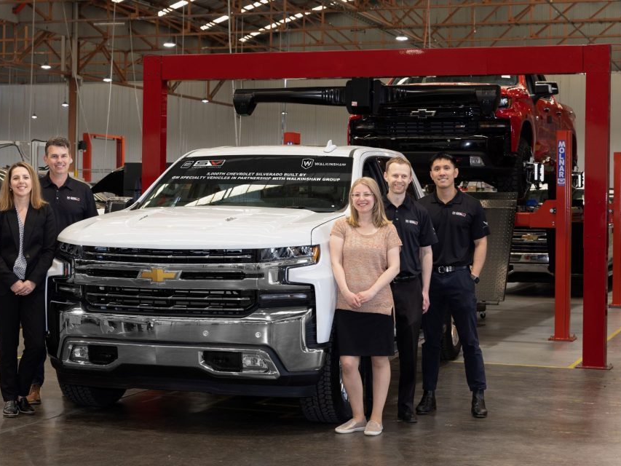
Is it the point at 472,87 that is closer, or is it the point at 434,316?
the point at 434,316

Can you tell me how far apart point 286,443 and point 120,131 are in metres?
38.7

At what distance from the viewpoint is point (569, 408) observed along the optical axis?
657 centimetres

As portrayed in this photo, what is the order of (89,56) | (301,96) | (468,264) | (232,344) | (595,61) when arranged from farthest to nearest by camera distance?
(89,56) → (301,96) → (595,61) → (468,264) → (232,344)

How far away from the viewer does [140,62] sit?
3432 centimetres

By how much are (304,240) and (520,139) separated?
612 centimetres

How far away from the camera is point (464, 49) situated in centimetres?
833

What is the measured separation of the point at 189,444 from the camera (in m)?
5.46

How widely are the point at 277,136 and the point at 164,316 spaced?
1428 inches

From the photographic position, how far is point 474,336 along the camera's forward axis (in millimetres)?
6247

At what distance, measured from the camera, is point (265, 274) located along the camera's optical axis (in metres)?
5.31

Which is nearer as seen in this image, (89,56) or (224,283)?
(224,283)

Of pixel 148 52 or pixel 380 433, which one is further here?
pixel 148 52

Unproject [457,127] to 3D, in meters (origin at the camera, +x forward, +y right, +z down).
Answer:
(10.58, 1.70, -1.21)

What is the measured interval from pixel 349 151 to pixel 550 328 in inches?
214

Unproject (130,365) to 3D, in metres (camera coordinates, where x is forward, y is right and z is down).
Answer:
(5.44, -1.07, 0.78)

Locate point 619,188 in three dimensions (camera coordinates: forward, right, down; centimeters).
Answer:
(1352, 456, -66)

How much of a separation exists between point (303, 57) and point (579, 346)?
4.16 meters

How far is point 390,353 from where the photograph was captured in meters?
5.50

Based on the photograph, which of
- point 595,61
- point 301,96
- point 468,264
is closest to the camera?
point 468,264

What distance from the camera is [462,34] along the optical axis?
3652cm

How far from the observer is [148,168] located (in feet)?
30.0

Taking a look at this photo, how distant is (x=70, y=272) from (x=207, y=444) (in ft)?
4.49
